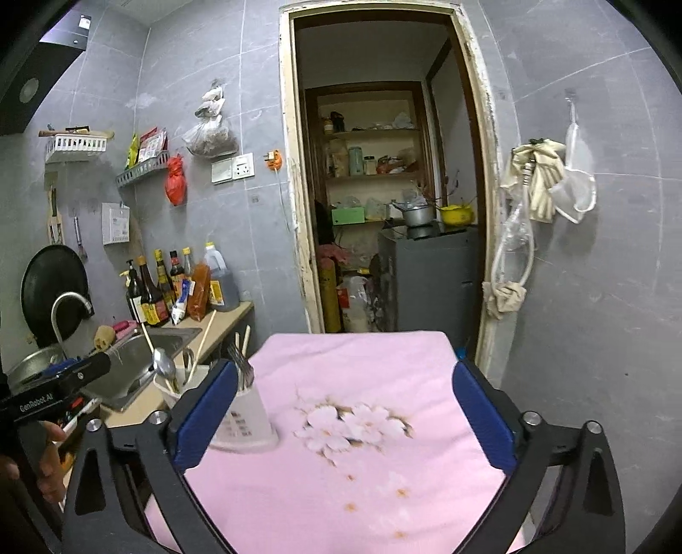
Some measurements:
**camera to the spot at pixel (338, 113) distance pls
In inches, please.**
71.3 inches

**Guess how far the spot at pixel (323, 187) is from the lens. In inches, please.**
78.7 inches

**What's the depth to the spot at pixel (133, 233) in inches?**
32.7 inches

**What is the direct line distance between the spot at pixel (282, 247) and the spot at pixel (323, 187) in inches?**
50.8 inches

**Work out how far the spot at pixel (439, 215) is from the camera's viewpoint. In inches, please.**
57.4 inches

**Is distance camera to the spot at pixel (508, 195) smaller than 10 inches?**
no

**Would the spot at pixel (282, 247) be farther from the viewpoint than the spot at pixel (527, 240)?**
yes

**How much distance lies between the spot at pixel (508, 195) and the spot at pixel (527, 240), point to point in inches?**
6.4 inches

